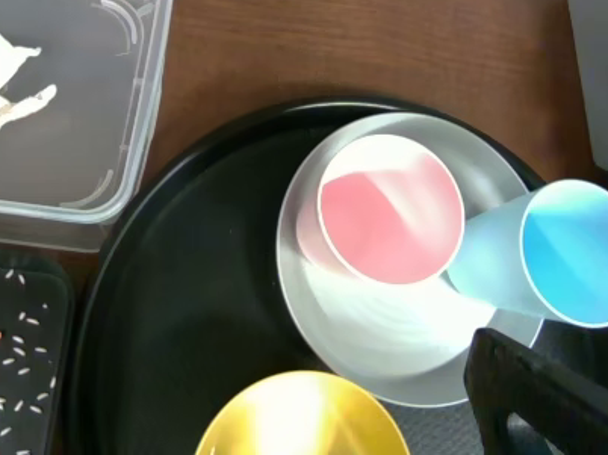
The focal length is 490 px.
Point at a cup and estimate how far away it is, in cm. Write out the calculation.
Position in the image: (586, 238)
Edges: (538, 315), (571, 180)
Apparent span = sqrt((571 - 538)**2 + (315 - 180)**2) = 139 px
Physical span ~ 7.6 cm
Distance = focal length * physical span / apparent span = 490 * 7.6 / 139 = 26.8 cm
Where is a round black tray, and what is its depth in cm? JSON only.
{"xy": [189, 333], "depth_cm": 30.1}
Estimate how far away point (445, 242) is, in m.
0.267
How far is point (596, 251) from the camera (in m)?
0.273
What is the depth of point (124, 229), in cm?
29.4
